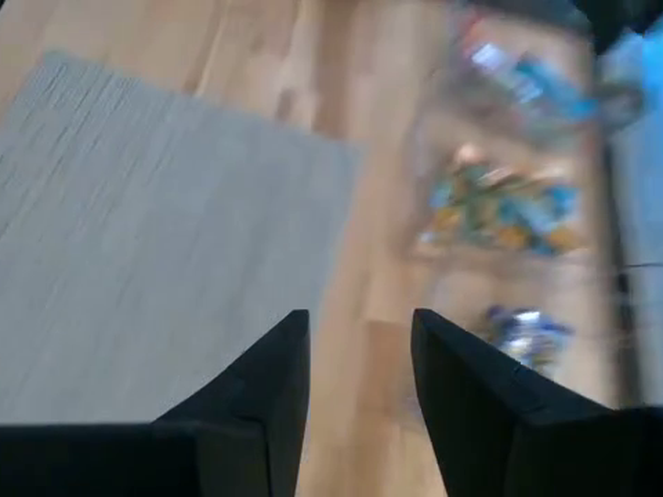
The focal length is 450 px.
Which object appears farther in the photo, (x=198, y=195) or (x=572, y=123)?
(x=572, y=123)

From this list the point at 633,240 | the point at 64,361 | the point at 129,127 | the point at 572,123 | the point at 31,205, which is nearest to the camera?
the point at 64,361

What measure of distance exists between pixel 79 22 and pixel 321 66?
279 millimetres

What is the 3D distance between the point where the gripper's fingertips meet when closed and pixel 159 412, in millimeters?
328

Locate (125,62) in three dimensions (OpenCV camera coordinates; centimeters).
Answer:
(-23.0, -20.6, 48.8)

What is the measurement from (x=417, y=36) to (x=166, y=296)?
1.498ft

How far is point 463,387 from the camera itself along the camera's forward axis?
2.87 inches

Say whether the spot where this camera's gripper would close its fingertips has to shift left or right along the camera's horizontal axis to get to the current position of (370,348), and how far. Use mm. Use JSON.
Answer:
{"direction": "right", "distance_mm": 30}

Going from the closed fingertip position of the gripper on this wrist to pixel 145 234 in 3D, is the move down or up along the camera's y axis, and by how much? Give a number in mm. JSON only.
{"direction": "up", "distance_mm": 33}

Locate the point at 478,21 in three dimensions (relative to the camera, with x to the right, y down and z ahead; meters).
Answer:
(0.203, -0.314, 0.620)

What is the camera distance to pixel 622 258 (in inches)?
20.36

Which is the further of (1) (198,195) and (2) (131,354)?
(1) (198,195)

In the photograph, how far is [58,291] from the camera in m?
0.390

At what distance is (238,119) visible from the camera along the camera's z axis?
491 mm

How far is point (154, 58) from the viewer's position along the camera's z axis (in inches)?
19.58

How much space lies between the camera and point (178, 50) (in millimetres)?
509

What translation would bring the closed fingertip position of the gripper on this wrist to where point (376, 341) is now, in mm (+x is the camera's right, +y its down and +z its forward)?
(35, 71, 324)

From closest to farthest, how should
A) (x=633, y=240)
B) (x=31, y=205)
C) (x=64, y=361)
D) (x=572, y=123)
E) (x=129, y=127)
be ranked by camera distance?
(x=64, y=361), (x=31, y=205), (x=129, y=127), (x=633, y=240), (x=572, y=123)

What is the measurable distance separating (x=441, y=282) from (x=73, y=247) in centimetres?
36.0

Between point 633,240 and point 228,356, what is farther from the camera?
point 633,240

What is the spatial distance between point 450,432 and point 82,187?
447 millimetres

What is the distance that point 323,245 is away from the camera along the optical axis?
45.8cm

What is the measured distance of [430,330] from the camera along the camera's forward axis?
0.303 feet

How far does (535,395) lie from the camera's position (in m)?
0.064

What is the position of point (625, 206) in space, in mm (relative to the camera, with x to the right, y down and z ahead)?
(353, -51, 543)

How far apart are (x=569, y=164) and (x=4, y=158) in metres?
0.630

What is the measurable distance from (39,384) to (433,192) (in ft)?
1.388
